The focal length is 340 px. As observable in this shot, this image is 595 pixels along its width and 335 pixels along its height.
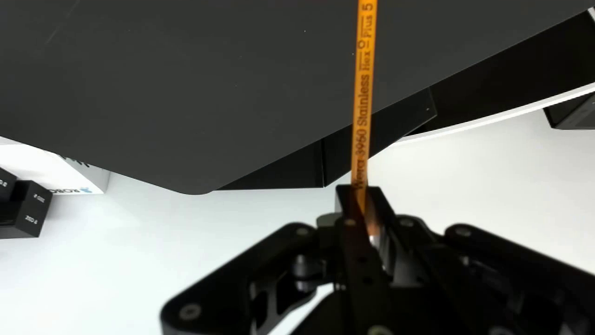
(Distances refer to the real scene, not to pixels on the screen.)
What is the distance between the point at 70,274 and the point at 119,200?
9.72 inches

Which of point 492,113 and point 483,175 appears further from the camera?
point 483,175

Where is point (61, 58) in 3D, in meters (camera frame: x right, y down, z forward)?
(-0.305, -0.142, 0.437)

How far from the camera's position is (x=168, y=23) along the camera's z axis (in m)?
0.396

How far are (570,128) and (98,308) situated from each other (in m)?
1.533

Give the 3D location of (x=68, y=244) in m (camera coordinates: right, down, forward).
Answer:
(-0.697, 0.229, 1.029)

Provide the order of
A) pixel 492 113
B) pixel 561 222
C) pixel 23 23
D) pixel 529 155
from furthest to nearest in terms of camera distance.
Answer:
pixel 529 155, pixel 561 222, pixel 492 113, pixel 23 23

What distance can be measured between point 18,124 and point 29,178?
1.840ft

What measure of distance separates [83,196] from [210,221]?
42.4 cm

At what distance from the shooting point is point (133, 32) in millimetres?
404

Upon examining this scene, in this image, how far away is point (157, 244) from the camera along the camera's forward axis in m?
1.036

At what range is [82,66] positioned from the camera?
44.9cm

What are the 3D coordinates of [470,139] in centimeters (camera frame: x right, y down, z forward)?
(58.7, -10.2, 116.9)

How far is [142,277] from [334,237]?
102.7 centimetres

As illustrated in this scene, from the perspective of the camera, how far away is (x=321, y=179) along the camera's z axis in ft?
3.606

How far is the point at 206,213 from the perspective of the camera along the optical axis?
108.6cm

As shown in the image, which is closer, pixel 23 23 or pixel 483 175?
pixel 23 23

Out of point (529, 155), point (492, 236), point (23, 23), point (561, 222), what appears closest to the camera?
point (492, 236)

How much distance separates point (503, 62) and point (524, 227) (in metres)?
0.500

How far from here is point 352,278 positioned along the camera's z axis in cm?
9.0

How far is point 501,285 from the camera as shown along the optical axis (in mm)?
108

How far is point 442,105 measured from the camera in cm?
104.4

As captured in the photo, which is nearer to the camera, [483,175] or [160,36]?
[160,36]
